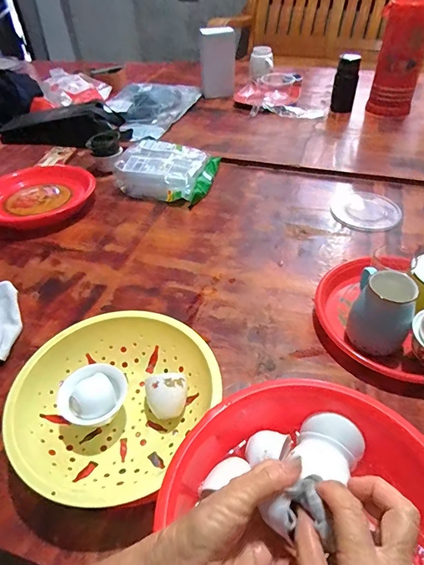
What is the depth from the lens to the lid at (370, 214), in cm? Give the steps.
Opposite edges: (330, 212), (402, 212)
Actual size across the line of sight: about 15.7 cm
Size in pixels = 402 - 330 = 72 px
Focal length: about 380 px
Distance from the camera = focal length * actual size / size in pixels = 380 * 15.7 / 72 = 82.9 cm
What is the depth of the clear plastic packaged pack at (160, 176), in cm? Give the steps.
Opposite edges: (115, 163), (212, 182)
Actual size across the line of sight: about 24.5 cm
Size in pixels = sqrt((212 - 115)^2 + (182 - 163)^2) = 99 px
Distance from the camera = focal length * actual size / size in pixels = 380 * 24.5 / 99 = 94.0 cm
